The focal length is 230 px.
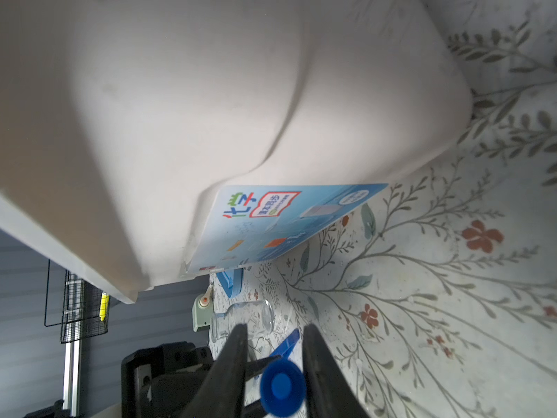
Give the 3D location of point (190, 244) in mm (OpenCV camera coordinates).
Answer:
(-55, 20, 145)

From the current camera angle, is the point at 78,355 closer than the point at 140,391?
No

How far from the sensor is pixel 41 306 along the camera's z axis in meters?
0.64

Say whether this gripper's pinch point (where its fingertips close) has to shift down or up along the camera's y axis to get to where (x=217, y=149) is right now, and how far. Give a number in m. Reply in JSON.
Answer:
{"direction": "up", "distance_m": 0.065}

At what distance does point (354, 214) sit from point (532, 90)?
111 millimetres

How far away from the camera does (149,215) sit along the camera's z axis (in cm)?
9.3

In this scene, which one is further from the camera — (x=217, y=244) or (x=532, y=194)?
(x=217, y=244)

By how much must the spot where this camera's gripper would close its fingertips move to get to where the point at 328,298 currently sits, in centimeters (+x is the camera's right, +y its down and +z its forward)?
(4.8, 2.7, 11.9)

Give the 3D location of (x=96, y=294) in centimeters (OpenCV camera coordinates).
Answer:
(-53.5, 23.4, 68.6)

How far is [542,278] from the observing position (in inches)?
3.68

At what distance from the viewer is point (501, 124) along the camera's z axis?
0.341ft

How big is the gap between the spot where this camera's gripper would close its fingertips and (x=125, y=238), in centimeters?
7.7

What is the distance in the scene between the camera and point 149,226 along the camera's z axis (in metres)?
0.10

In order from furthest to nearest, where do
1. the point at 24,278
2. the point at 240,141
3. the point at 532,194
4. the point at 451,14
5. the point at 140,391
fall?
the point at 24,278, the point at 140,391, the point at 451,14, the point at 532,194, the point at 240,141

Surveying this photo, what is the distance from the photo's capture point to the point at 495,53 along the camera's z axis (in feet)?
0.34

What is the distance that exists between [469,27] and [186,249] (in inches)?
7.50

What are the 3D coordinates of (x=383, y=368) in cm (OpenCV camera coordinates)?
(7.1, 10.0, 16.1)

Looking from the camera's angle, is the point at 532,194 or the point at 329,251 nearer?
the point at 532,194

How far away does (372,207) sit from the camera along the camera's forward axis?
169mm

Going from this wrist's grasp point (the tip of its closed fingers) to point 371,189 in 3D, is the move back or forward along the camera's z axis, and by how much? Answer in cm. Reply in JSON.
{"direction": "forward", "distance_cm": 4.2}

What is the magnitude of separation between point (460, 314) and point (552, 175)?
0.07m

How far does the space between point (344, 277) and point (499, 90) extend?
0.471 ft

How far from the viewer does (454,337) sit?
4.79 inches

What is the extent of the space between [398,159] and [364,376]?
15.2 centimetres

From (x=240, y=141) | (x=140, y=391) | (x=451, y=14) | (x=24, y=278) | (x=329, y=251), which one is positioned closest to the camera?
(x=240, y=141)

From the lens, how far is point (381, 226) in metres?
0.16

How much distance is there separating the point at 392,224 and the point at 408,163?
0.05 metres
